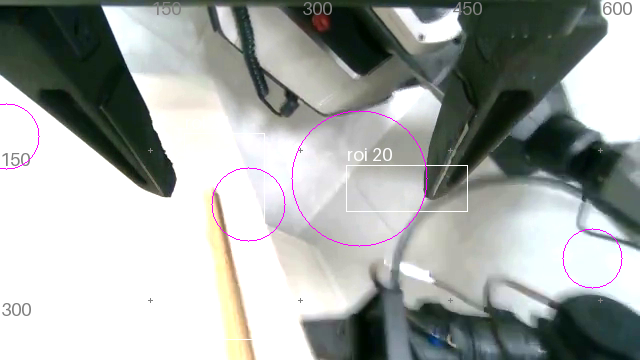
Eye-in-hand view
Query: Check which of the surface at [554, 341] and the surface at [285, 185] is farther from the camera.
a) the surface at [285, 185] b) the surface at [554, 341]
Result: a) the surface at [285, 185]
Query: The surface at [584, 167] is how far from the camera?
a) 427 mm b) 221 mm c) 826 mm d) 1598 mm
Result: a) 427 mm
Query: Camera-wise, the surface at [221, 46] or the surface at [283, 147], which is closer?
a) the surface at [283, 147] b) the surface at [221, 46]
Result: b) the surface at [221, 46]
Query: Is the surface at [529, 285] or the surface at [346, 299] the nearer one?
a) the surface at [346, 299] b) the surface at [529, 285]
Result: b) the surface at [529, 285]
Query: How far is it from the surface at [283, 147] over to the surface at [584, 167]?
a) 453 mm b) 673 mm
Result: b) 673 mm
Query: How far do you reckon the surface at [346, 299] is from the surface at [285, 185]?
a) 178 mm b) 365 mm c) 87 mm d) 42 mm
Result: b) 365 mm
